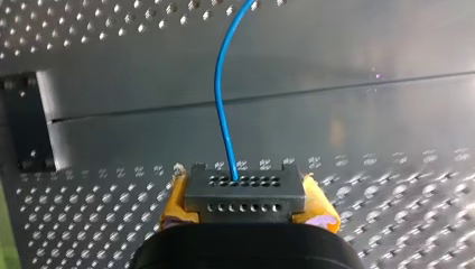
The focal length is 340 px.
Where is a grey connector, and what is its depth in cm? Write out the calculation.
Position in the image: (244, 187)
Endpoints: (185, 193), (304, 193)
Size in the image = 304 - 185 = 119 px
Physical size: about 4.0 cm
Distance from the camera = focal length * physical size / size in the image = 340 * 4.0 / 119 = 11.4 cm
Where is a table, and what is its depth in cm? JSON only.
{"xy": [392, 223], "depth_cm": 25.4}
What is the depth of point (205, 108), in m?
0.281
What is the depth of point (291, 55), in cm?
25.3
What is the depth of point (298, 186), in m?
0.115
